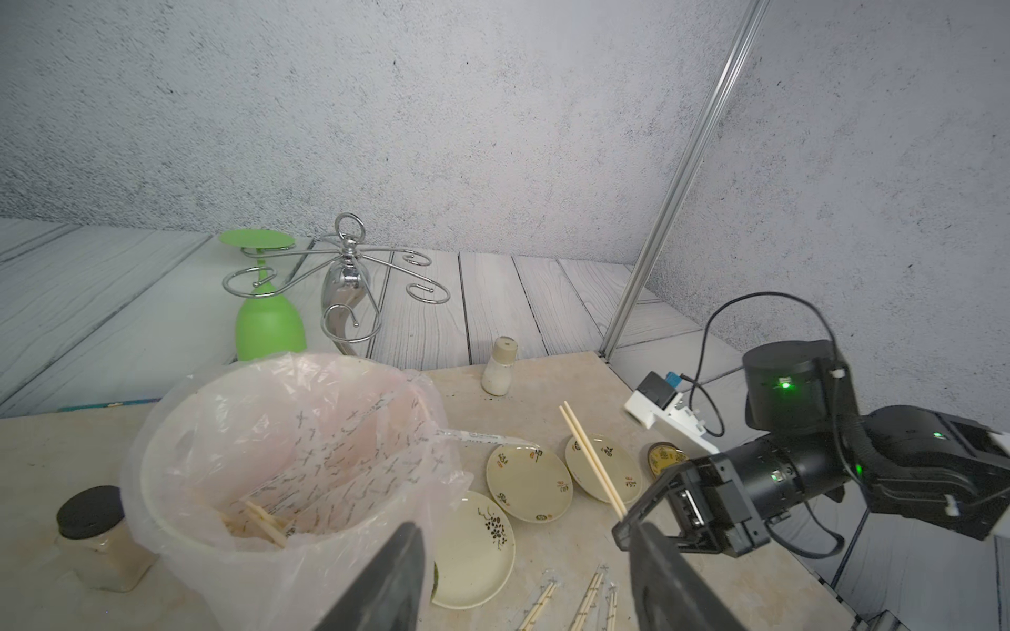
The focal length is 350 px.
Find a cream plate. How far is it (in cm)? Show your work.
Position in the image: (527, 474)
Opposite edges: (486, 478), (572, 490)
Apparent size = √((572 - 486)² + (490 - 478)²) = 87 px
Actual size ≈ 14.6 cm
Distance from the camera = focal length × actual size / apparent size = 350 × 14.6 / 87 = 58.7 cm
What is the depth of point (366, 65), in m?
0.46
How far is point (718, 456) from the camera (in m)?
0.28
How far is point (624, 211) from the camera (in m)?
0.83
